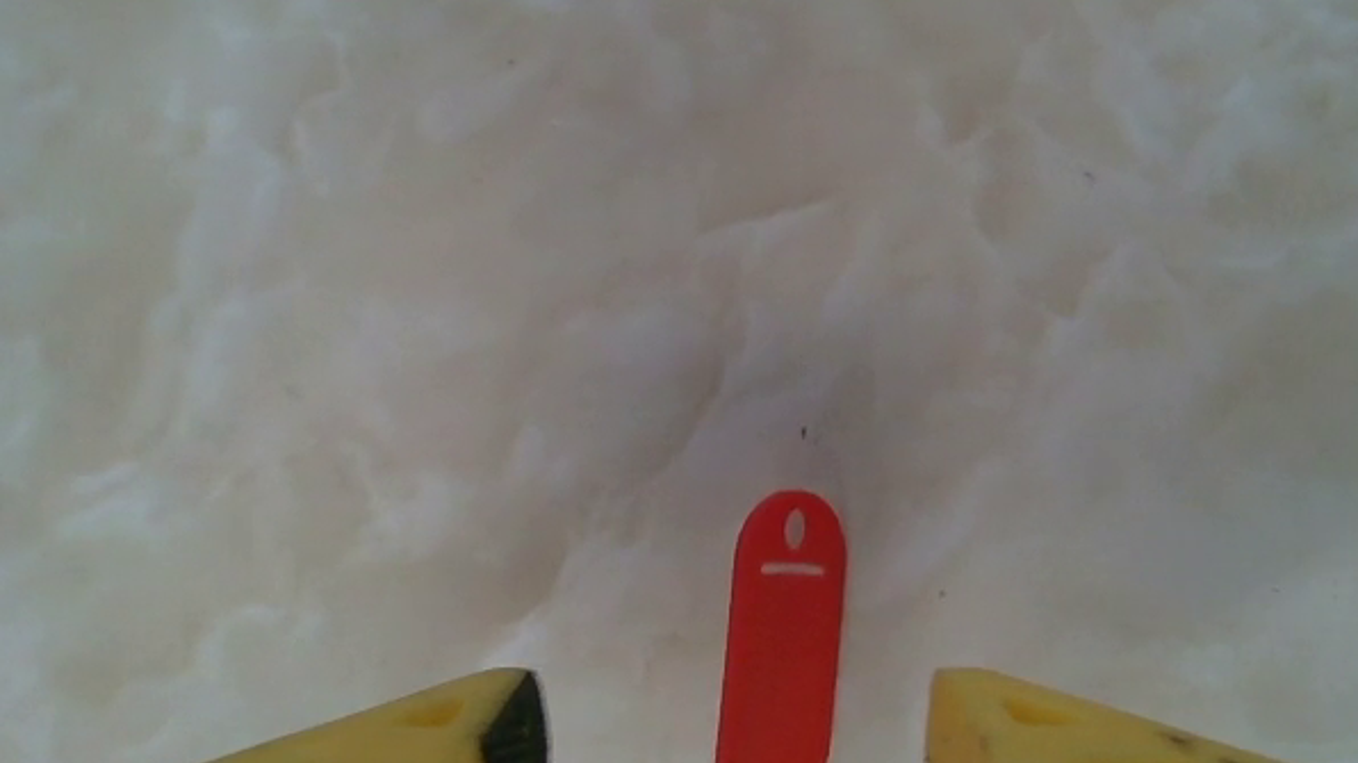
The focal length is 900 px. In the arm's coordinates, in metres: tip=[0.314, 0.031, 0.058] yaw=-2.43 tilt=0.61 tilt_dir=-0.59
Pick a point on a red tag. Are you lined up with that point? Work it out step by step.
Red tag: at (780, 647)
Spot straight below the gripper: (784, 648)
Error right in the image ≈ -0.001 m
Error up in the image ≈ -0.001 m
Image right, in the arm's axes = (cos(yaw), sin(yaw)) = (cos(-2.43), sin(-2.43)) = (-0.757, -0.653)
Image up, in the arm's axes = (-sin(yaw), cos(yaw)) = (0.653, -0.757)
Move = error right · image right + error up · image up = -0.001 · (-0.757, -0.653) + (-0.001) · (0.653, -0.757) = (0.000, 0.001) m
Goal = tip + move = (0.314, 0.031) + (0.000, 0.001) = (0.314, 0.032) m
Distance to move = √(0.000² + 0.001²) = 0.001 m
Lined up (within 0.02 m)? 0.001 < 0.02, so yes
